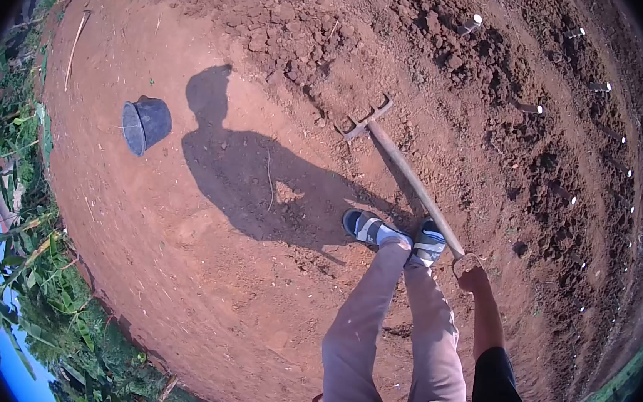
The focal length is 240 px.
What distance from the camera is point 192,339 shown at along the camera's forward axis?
2065mm

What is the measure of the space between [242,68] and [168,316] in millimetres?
2719

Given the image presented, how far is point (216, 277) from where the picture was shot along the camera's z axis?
4.228 ft

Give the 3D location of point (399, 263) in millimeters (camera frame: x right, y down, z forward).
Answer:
(243, 195, 696)

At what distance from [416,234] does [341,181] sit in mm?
321

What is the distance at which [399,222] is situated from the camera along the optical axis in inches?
31.79

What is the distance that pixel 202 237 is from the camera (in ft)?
4.179

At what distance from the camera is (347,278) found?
94.3 cm

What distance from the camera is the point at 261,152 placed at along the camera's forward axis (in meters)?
0.821

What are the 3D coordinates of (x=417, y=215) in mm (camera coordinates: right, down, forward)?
(322, 50, 749)

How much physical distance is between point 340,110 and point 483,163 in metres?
0.525

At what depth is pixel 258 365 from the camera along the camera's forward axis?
1662 mm

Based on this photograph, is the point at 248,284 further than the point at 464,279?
Yes

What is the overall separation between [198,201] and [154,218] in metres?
0.388

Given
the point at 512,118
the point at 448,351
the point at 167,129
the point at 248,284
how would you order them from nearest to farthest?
the point at 448,351 < the point at 512,118 < the point at 167,129 < the point at 248,284

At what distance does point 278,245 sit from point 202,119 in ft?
2.318

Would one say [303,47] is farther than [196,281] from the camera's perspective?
No

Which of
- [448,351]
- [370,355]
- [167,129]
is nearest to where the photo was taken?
[448,351]

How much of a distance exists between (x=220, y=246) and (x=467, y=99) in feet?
4.549

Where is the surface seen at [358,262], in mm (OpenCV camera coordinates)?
(149, 247, 915)

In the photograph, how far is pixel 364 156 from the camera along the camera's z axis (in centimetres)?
73.5

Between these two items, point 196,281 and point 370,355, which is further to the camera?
point 196,281

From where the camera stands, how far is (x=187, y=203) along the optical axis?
1226 mm
